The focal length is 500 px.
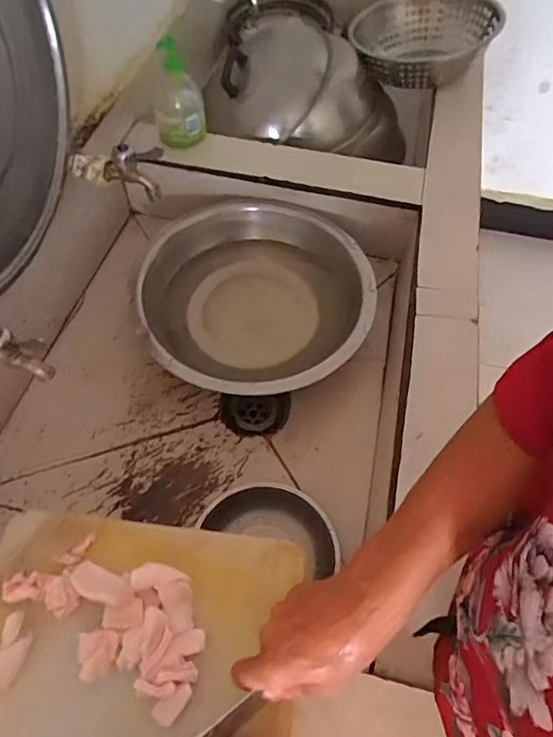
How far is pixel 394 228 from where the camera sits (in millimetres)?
893

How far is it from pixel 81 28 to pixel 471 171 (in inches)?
27.62

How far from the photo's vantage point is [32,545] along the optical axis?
1.655 ft

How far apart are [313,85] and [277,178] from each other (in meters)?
0.308

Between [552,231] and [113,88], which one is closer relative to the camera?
[113,88]

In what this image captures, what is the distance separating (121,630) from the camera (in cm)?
45.2

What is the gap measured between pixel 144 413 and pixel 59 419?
127 mm

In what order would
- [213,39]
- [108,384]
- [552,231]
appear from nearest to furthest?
[108,384], [213,39], [552,231]

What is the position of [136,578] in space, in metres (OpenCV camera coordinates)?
(-0.127, 0.191, 0.459)

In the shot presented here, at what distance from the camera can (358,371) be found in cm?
83.9

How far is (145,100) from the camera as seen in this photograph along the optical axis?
36.37 inches

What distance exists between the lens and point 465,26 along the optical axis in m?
1.131

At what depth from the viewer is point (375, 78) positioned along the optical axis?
3.407 feet

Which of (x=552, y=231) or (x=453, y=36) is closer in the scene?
(x=453, y=36)

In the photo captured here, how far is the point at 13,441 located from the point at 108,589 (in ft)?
1.229

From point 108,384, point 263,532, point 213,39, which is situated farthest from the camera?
point 213,39

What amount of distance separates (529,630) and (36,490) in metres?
0.658

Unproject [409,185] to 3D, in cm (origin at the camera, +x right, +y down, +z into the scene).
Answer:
(24.4, -33.6, 92.1)

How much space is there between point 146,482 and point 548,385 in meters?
0.553

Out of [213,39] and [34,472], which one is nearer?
[34,472]

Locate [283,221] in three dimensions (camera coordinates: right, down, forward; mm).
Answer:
(12, -262, 896)

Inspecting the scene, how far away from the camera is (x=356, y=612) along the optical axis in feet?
1.137

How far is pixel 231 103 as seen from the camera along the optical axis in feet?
3.310
